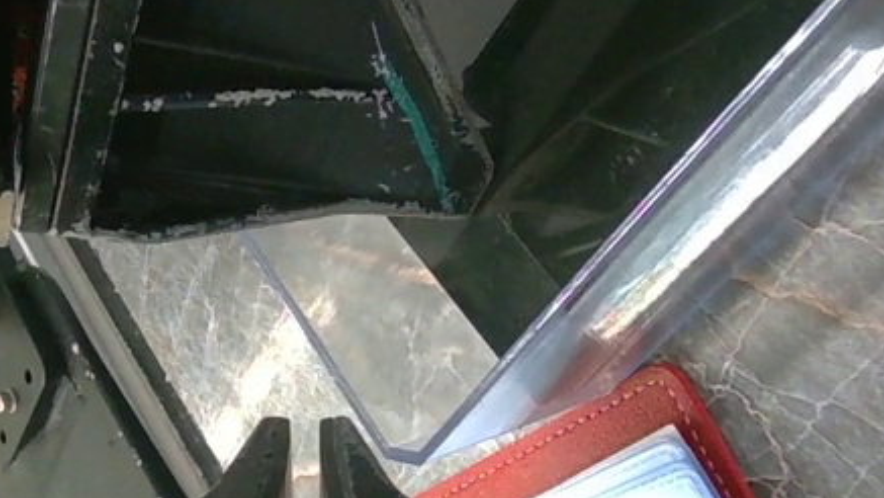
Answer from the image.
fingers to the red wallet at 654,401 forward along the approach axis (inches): 0.5
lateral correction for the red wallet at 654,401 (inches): right: 2.6
